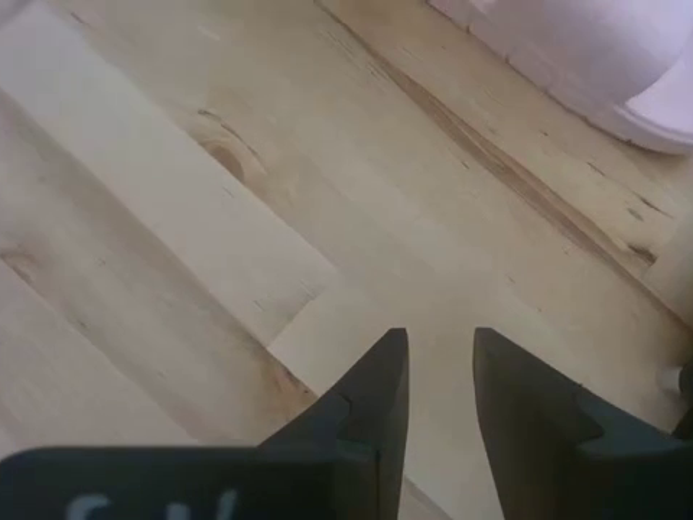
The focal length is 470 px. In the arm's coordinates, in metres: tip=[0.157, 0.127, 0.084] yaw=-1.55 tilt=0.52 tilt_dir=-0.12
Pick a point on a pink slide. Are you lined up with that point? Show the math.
Pink slide: pixel (654, 65)
Going straight down, the gripper lands at: (406, 339)
Error right in the image ≈ 0.101 m
Error up in the image ≈ 0.114 m
Image right, in the arm's axes = (cos(yaw), sin(yaw)) = (cos(-1.55), sin(-1.55)) = (0.021, -1.000)
Image up, in the arm's axes = (-sin(yaw), cos(yaw)) = (1.000, 0.021)
Move = error right * image right + error up * image up = 0.101 * (0.021, -1.000) + 0.114 * (1.000, 0.021) = (0.116, -0.099) m
Goal = tip + move = (0.157, 0.127) + (0.116, -0.099) = (0.273, 0.028) m
Length of the move = sqrt(0.116^2 + (-0.099)^2) = 0.153 m
Lined up (within 0.02 m)? 0.153 >= 0.02, so no
